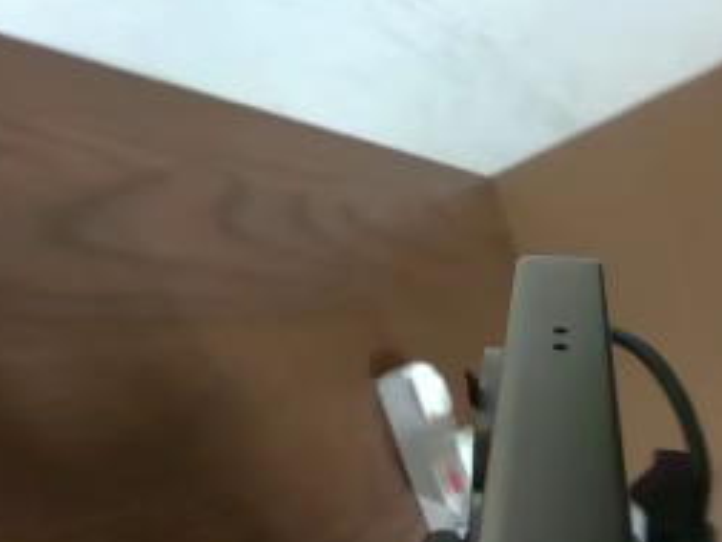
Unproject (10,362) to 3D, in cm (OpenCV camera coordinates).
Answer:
(-14.5, 3.9, 42.7)

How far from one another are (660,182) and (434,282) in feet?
1.07

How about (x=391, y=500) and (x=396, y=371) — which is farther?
(x=396, y=371)

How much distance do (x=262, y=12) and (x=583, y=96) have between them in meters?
0.45

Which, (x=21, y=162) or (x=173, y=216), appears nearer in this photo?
(x=21, y=162)

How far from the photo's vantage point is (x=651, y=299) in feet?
3.27

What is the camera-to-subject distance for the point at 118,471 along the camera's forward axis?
0.45 m

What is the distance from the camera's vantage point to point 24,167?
48.0 cm

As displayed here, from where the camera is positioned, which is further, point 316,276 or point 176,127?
point 316,276

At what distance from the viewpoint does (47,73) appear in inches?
20.55

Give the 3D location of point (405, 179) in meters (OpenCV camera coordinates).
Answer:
(0.045, -0.086, 0.885)

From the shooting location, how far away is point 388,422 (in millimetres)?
674

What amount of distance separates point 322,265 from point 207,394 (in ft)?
0.61

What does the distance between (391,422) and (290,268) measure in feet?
0.43

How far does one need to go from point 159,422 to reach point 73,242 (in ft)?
0.32

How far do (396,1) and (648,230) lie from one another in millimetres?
515

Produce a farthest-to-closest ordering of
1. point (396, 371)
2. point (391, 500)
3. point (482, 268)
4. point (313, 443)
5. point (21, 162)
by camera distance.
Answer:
point (482, 268) → point (396, 371) → point (391, 500) → point (313, 443) → point (21, 162)

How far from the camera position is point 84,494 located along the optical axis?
429mm

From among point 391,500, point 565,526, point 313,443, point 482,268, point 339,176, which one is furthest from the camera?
point 482,268

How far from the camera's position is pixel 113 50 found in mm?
554

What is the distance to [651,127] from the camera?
1.00 m

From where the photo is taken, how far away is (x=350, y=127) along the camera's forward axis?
2.613 feet

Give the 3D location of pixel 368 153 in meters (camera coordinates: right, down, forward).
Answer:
(0.010, -0.104, 0.834)
